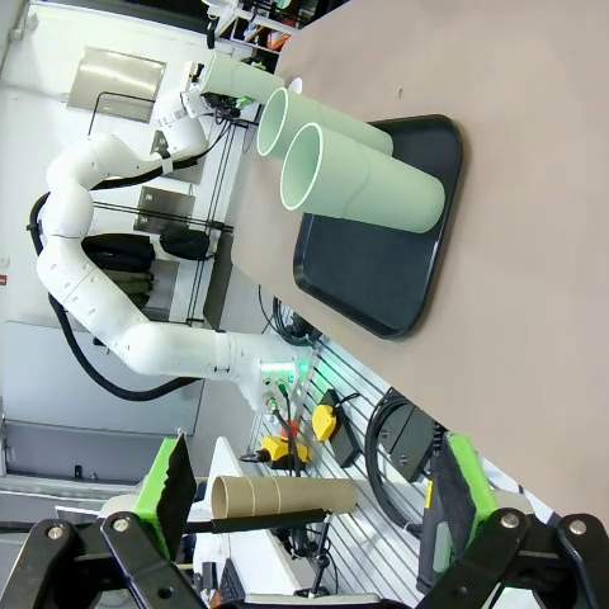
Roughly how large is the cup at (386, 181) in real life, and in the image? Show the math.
Actual size ≈ 17.0 cm
Edges: (284, 163), (443, 192)
Apparent size = sqrt((443 - 284)^2 + (192 - 163)^2) = 162 px
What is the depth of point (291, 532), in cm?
94.4
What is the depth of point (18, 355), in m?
3.881
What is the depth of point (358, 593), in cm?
72.5
